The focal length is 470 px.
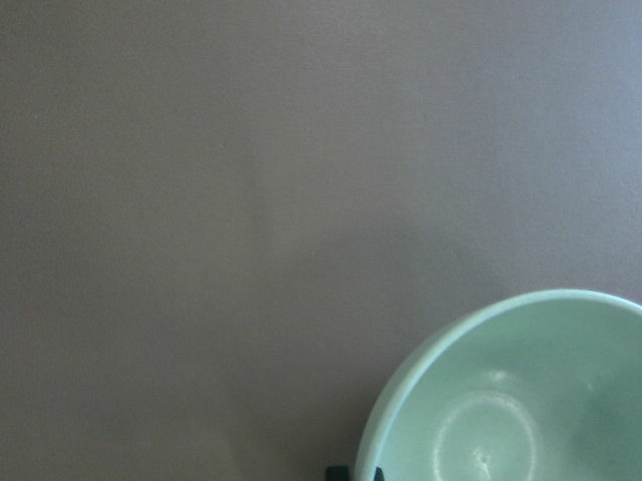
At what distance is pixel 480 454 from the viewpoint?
0.187 m

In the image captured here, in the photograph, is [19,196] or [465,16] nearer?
[19,196]

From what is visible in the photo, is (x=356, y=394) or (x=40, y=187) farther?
(x=356, y=394)

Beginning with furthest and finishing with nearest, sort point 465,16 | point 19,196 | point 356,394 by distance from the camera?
point 465,16 → point 356,394 → point 19,196

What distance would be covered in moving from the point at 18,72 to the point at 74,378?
0.116 meters

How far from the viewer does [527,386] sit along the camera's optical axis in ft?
0.608

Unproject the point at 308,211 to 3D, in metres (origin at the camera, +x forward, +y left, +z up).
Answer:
(0.194, 0.005, 0.013)

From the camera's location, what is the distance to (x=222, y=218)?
0.611 feet

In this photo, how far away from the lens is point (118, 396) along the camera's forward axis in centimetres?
17.4

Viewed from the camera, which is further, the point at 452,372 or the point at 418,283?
the point at 418,283

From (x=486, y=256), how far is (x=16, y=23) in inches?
8.34

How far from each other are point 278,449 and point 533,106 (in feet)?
0.630

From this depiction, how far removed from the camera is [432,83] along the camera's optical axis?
0.691 feet

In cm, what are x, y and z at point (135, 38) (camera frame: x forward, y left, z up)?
(18.3, 7.3, 8.1)

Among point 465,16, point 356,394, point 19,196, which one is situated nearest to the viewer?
point 19,196

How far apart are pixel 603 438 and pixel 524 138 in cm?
13.2

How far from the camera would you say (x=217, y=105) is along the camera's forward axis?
189 millimetres

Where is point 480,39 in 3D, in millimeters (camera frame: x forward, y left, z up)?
(218, -75, 95)

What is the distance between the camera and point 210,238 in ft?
0.606

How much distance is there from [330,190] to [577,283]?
0.417 feet

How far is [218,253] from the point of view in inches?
7.29

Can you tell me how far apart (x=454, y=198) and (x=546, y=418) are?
0.098 m

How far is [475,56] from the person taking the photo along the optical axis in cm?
21.7
